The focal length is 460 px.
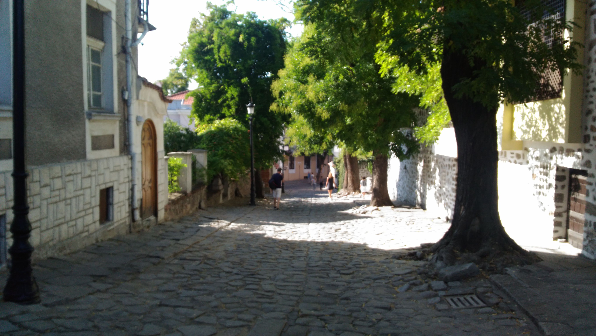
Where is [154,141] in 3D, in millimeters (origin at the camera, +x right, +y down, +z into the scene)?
(-3457, -642, 11164)

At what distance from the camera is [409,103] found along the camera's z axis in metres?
15.8

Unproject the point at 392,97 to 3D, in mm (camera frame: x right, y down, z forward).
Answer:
(3166, -2350, 15531)

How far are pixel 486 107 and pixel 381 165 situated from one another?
34.6 feet

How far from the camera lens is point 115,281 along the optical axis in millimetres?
6293

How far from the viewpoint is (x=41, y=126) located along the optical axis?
21.6 feet

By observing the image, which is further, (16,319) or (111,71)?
(111,71)

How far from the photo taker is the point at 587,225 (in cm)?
746

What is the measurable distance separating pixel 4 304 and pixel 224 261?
3.95 metres

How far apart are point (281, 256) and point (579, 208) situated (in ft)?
17.9

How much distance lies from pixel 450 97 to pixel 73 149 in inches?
242

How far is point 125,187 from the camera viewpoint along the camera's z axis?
30.6ft

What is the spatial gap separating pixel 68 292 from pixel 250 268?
3.06 meters

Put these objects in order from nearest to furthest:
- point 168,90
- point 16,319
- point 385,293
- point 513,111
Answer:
point 16,319
point 385,293
point 513,111
point 168,90

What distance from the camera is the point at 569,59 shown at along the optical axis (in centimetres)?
711

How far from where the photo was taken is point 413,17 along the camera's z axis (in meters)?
6.90

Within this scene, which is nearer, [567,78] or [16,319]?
[16,319]

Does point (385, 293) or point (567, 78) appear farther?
point (567, 78)

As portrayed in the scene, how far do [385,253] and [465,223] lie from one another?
218 cm

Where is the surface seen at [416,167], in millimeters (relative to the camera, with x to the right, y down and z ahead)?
(4768, -15, 18547)

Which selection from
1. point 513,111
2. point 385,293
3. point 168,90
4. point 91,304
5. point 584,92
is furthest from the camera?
point 168,90

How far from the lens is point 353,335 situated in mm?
4812

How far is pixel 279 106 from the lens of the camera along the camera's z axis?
1814 cm
